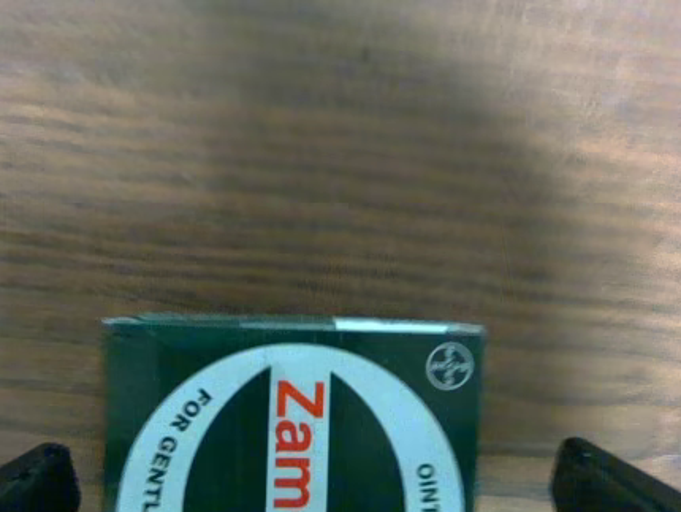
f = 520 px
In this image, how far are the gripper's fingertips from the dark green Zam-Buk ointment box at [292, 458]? 14 mm.
